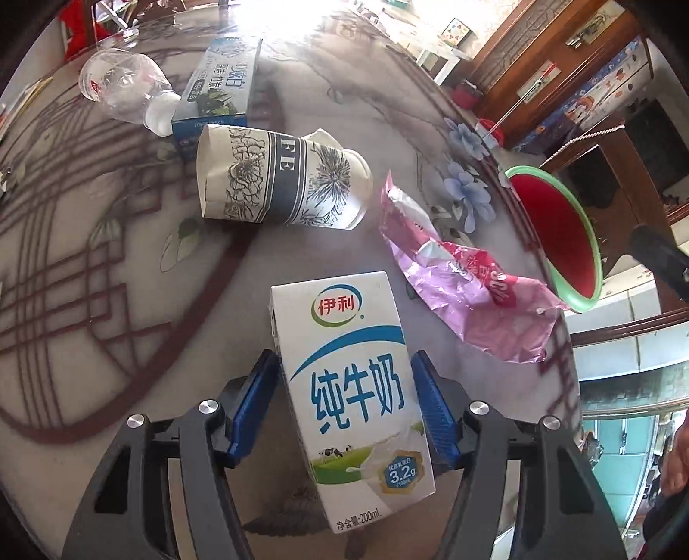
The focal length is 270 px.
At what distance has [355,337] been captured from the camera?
98mm

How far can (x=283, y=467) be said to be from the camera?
11.1cm

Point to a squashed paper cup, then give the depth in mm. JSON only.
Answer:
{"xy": [279, 181], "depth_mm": 110}

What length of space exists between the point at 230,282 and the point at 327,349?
68mm

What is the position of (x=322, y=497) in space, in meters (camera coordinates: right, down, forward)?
(-0.008, 0.079, 0.078)

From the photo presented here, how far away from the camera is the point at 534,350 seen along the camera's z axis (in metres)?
0.125

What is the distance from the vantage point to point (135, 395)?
3.82 inches

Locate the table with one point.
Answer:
[107,301]

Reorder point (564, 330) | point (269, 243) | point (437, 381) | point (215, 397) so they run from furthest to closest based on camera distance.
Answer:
1. point (564, 330)
2. point (269, 243)
3. point (215, 397)
4. point (437, 381)

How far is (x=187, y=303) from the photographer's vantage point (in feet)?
0.392

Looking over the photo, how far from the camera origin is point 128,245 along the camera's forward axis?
4.52 inches

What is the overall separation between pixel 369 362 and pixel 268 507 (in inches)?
3.98

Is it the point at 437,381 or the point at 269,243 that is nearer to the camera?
the point at 437,381

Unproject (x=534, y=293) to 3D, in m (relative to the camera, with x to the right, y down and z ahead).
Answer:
(0.111, 0.002, 0.127)

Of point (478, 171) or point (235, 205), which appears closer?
point (235, 205)

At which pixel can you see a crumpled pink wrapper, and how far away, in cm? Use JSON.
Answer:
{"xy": [464, 293], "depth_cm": 14.3}

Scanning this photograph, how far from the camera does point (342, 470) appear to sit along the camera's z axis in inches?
3.24

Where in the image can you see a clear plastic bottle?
[125, 86]

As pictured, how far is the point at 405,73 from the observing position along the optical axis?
0.830ft

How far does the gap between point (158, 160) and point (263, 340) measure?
144mm

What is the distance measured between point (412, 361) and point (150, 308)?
132mm
